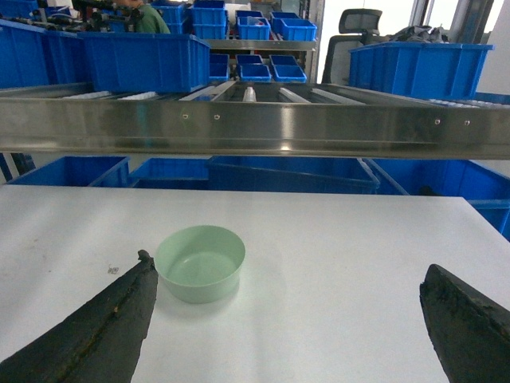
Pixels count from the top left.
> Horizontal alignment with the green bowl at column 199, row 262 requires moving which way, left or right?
Left, judging by the image.
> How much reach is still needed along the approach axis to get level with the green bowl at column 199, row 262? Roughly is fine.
28 centimetres ahead.
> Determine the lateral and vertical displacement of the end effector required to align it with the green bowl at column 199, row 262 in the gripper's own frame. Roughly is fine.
It's 10 centimetres left and 24 centimetres down.
